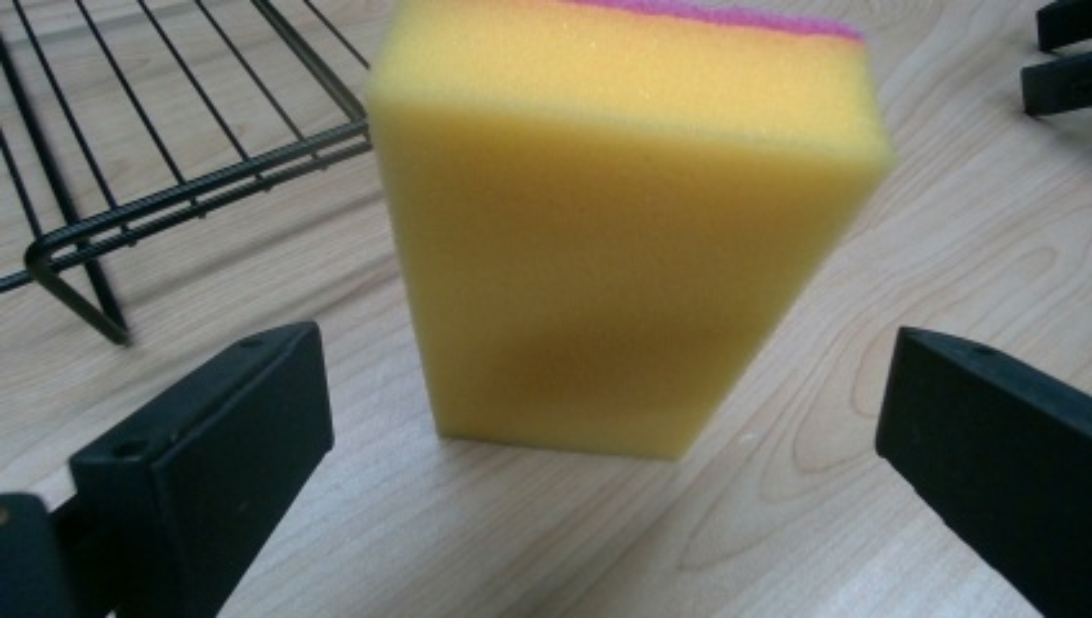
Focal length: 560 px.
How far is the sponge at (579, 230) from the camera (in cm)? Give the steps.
Real span ≈ 6.7 cm
Edges: (395, 230), (843, 230)
Span in the image = 843 - 395 = 448 px
Depth = focal length * real span / span in the image = 560 * 6.7 / 448 = 8.4 cm
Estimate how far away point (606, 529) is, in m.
0.147
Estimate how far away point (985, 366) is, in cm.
7.4
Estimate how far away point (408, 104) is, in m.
0.071
